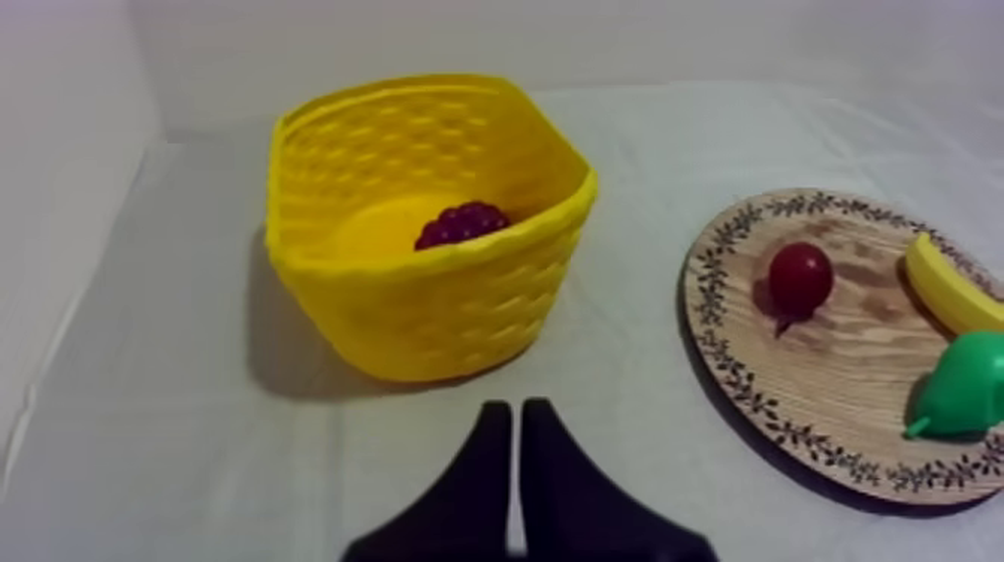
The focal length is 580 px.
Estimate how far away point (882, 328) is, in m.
0.37
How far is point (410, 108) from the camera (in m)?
0.46
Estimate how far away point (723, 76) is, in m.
0.69
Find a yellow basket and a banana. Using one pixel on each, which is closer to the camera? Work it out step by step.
Yellow basket: at (405, 147), depth ≈ 47.7 cm
Banana: at (964, 307), depth ≈ 33.7 cm
Comparison: 33.7 < 47.7
Closer to the camera: banana
